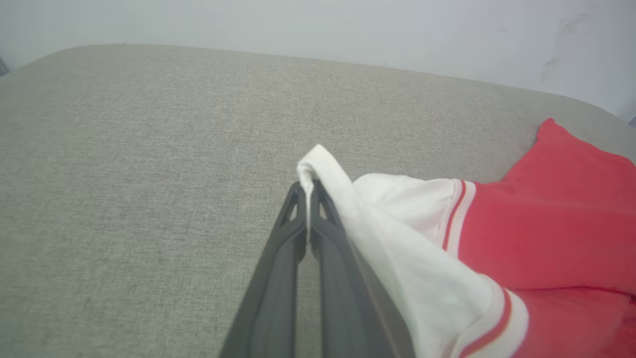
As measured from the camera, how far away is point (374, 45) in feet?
2.00

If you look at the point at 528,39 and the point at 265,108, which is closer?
the point at 265,108

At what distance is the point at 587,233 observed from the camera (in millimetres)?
182

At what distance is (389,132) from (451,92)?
0.19 m

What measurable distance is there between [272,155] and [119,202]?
117 millimetres

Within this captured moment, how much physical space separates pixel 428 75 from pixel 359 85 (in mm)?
164

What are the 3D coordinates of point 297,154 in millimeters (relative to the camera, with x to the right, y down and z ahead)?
(-19, -15, 221)

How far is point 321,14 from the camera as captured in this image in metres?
0.56

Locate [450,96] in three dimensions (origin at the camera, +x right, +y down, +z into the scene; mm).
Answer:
(199, -111, 358)

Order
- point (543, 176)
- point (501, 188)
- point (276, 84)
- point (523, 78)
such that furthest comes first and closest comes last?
point (523, 78)
point (276, 84)
point (543, 176)
point (501, 188)

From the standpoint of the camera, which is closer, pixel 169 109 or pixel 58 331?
pixel 58 331

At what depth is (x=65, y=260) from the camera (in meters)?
0.14

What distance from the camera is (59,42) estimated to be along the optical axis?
1.844ft

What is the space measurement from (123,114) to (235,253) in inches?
7.59

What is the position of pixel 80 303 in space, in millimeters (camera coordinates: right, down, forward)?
(-133, 74, 127)

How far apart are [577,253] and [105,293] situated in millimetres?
329

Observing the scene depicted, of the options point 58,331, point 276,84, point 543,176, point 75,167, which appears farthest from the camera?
point 276,84

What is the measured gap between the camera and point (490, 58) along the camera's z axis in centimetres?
64.6

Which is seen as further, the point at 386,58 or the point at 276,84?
the point at 386,58

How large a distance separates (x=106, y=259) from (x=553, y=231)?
12.65 inches

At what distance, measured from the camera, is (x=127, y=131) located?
0.709ft

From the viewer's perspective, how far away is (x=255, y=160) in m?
0.21

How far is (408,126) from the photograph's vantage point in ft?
0.91
